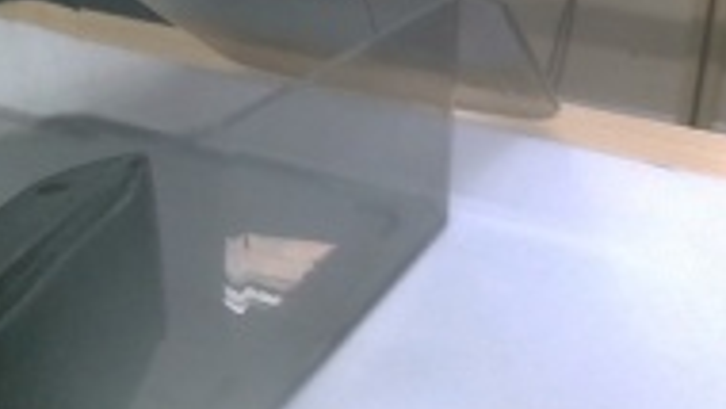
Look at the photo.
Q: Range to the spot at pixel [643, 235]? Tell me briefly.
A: Depth: 32.7 cm.
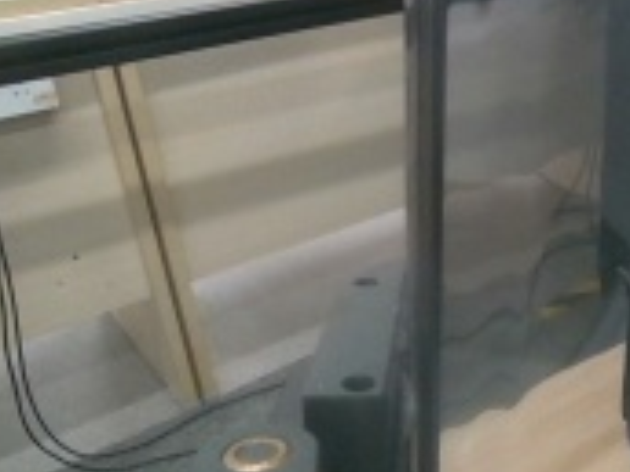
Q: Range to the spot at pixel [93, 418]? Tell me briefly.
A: Depth: 150.6 cm.
